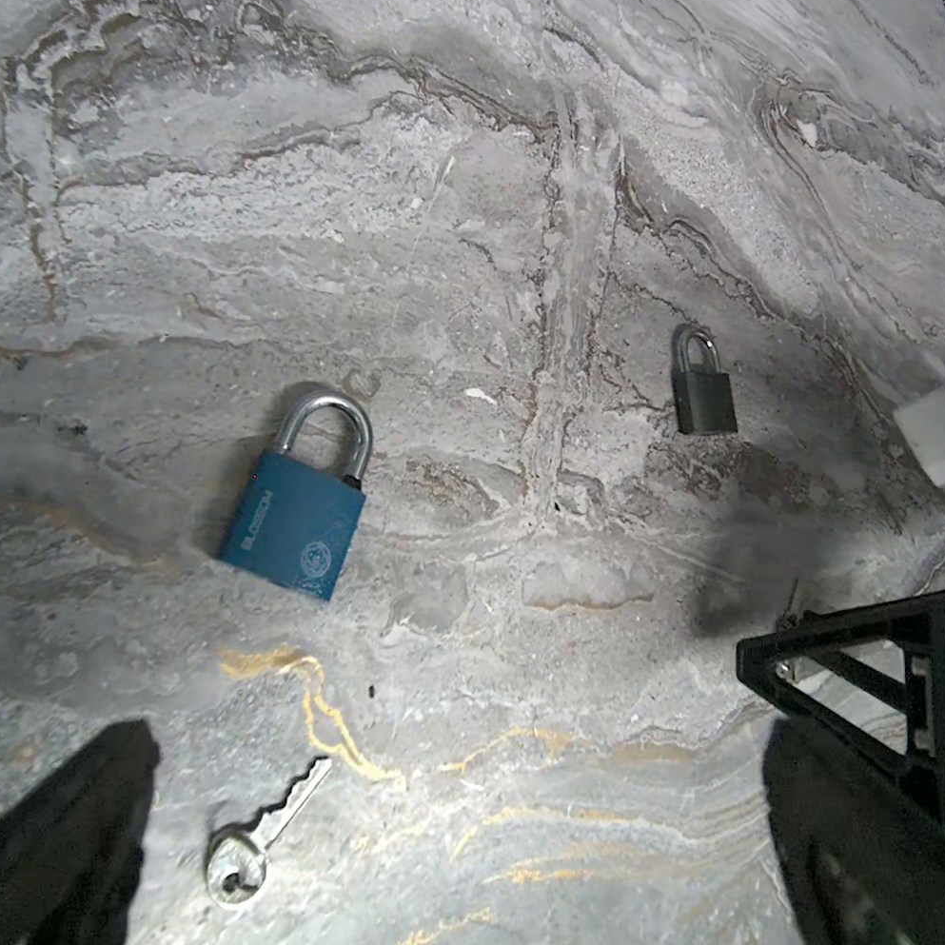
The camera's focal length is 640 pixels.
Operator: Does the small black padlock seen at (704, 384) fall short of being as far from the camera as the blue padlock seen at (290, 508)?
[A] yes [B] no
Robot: [B]
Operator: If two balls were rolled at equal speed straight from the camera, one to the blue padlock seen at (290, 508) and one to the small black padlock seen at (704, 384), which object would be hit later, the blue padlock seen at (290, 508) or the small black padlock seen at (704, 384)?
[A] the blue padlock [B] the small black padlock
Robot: [B]
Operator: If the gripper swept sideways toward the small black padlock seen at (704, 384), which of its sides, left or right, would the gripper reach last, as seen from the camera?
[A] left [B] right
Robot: [B]
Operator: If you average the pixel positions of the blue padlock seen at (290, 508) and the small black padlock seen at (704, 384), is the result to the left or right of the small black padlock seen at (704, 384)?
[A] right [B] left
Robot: [B]
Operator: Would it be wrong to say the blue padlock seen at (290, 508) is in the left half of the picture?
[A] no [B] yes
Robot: [A]
